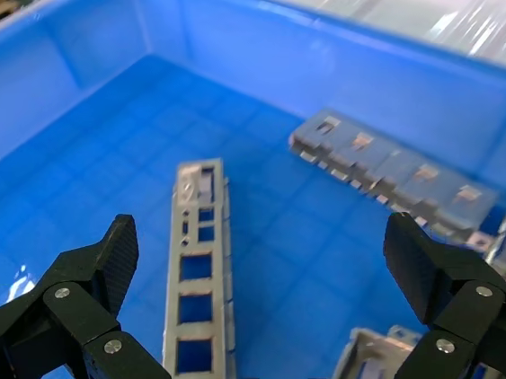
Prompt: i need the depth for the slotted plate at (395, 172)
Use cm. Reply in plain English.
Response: From the lens, the slotted plate at (395, 172) is about 22.6 cm away.

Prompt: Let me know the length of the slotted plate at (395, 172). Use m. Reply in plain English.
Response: The span of the slotted plate at (395, 172) along its longest direction is 0.118 m.

